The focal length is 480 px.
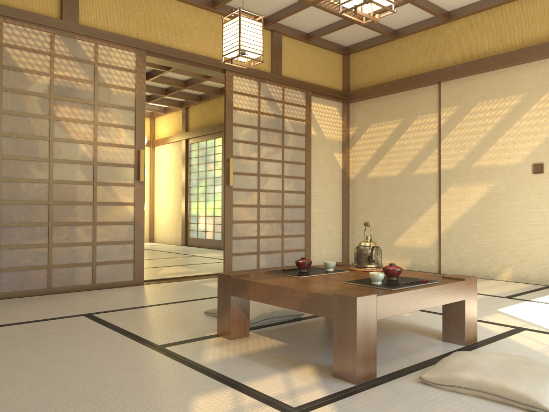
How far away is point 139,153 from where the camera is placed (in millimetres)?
4543

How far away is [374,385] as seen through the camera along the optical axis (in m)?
1.89

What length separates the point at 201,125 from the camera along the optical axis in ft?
31.3

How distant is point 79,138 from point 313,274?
105 inches

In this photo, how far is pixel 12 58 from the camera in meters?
3.85

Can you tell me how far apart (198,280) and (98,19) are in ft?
8.72

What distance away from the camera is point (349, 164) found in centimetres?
659

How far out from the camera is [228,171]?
522 cm

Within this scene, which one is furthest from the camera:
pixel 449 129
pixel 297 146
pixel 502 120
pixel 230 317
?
pixel 297 146

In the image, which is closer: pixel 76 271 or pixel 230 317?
pixel 230 317

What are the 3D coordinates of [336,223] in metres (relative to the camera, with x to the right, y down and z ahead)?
(0.85, 0.25, 6.51)

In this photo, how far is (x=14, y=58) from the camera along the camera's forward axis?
386 centimetres

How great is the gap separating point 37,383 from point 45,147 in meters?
2.61

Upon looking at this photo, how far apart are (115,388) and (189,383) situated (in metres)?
0.29

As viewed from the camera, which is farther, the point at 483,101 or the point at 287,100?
the point at 287,100

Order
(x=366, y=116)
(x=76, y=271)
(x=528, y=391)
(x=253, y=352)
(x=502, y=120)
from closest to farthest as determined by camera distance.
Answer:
(x=528, y=391)
(x=253, y=352)
(x=76, y=271)
(x=502, y=120)
(x=366, y=116)

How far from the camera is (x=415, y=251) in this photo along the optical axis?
581 cm

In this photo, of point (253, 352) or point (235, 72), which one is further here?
point (235, 72)

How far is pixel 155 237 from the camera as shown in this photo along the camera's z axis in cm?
1100

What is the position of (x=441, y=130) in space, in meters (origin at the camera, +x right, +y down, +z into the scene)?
(1.95, -0.88, 5.54)

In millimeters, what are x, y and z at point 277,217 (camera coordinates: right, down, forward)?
(42, 138, 5689)

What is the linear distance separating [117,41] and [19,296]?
2.40 meters

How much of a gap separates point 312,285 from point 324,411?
0.72 metres
